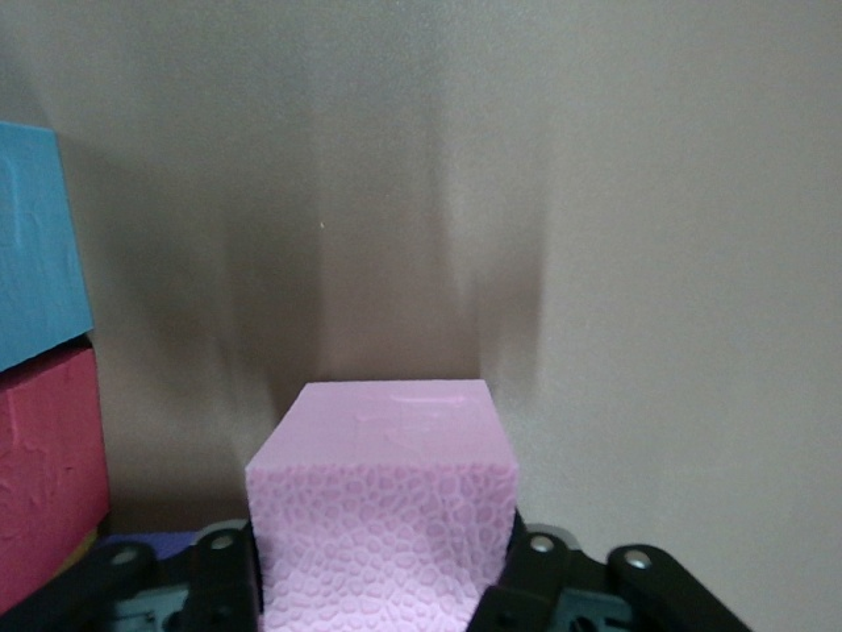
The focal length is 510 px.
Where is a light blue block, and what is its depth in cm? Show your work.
Location: (45, 310)
Edges: (46, 129), (46, 349)
Size in pixels = 349 − 129 = 220 px
True size ≈ 6.3 cm
Distance from the camera = focal length × true size / size in pixels = 510 × 6.3 / 220 = 14.6 cm
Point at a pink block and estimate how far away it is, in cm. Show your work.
Location: (382, 483)
Edges: (250, 506), (515, 506)
Size in pixels = 515 − 250 = 265 px
True size ≈ 5.9 cm
Distance from the camera = focal length × true size / size in pixels = 510 × 5.9 / 265 = 11.4 cm
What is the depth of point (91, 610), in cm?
9.2
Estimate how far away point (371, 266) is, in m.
0.162
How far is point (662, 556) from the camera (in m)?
0.108
